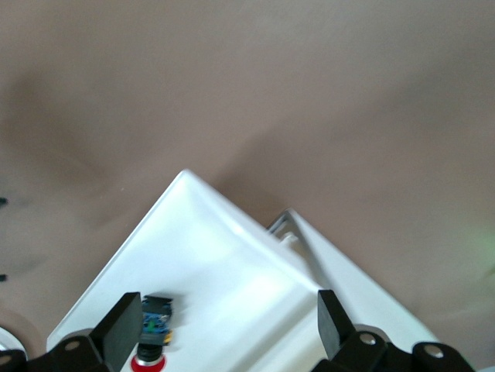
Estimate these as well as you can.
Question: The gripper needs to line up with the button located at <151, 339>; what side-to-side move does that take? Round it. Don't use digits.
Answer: ten centimetres to the left

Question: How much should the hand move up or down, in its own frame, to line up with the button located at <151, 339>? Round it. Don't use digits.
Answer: twelve centimetres down

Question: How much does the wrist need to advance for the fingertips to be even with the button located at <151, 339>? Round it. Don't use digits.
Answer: fifteen centimetres

